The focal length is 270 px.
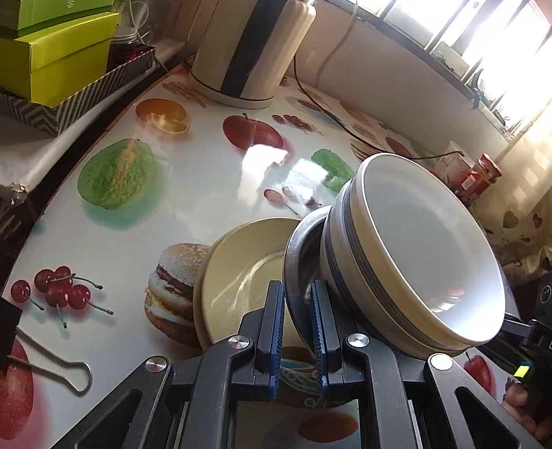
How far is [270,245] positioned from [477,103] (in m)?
0.72

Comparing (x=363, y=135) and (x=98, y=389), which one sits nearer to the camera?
(x=98, y=389)

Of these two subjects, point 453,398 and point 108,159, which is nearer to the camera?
point 453,398

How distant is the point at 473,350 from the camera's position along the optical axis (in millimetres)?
260

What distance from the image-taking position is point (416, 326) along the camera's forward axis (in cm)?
8.0

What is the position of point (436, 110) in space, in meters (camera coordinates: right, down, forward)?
(0.414, -0.298, 0.567)

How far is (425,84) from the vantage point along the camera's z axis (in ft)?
1.71

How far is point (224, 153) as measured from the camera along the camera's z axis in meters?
0.29

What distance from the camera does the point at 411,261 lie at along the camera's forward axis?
14.8 cm

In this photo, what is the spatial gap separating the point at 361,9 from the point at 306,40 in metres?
0.14

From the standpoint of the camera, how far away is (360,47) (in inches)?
18.99

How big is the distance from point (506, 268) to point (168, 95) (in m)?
0.91

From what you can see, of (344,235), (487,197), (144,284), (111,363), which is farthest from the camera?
(487,197)

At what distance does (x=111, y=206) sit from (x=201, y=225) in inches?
3.19

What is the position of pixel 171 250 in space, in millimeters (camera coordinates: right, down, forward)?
(-81, 20, 198)

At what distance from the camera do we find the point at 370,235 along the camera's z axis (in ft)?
0.29

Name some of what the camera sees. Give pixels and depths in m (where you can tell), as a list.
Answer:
- metal plate [298, 258]: 0.127 m
- binder clip [33, 342]
- cream electric kettle [252, 35]: 0.231 m
- table [191, 171]: 0.253 m

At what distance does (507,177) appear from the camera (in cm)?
53.3
